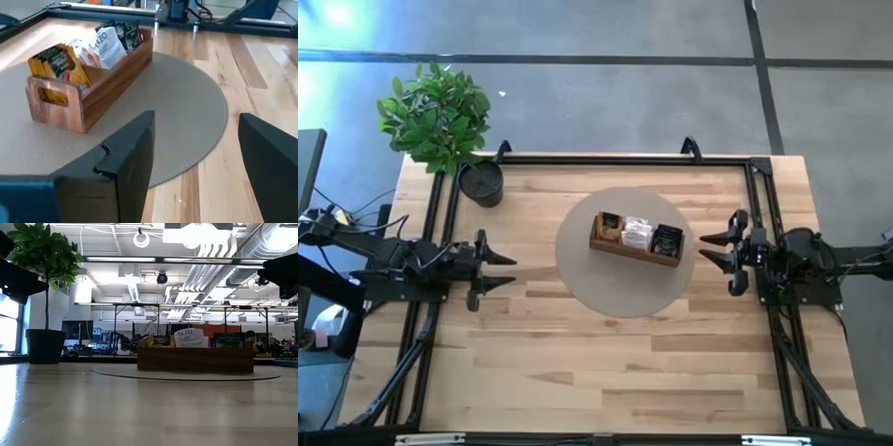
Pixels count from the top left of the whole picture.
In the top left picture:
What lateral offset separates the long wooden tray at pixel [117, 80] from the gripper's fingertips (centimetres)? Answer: Left: 10.2 cm.
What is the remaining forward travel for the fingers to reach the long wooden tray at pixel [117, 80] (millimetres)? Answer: About 262 mm.
